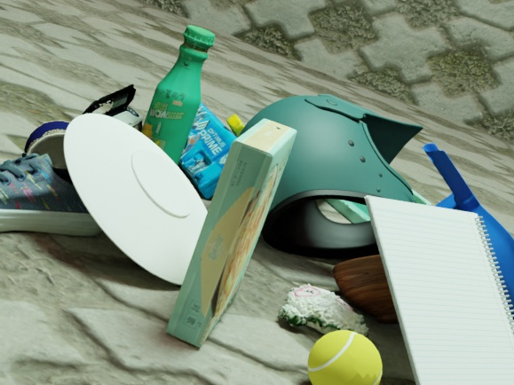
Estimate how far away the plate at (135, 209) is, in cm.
88.9
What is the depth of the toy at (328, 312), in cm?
88.1
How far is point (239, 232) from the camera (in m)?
0.753
